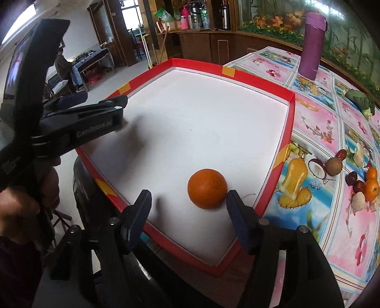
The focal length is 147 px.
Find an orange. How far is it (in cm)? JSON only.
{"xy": [207, 188], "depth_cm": 10.9}
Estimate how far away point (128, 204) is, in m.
0.13
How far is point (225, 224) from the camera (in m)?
0.12
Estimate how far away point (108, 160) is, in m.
0.16
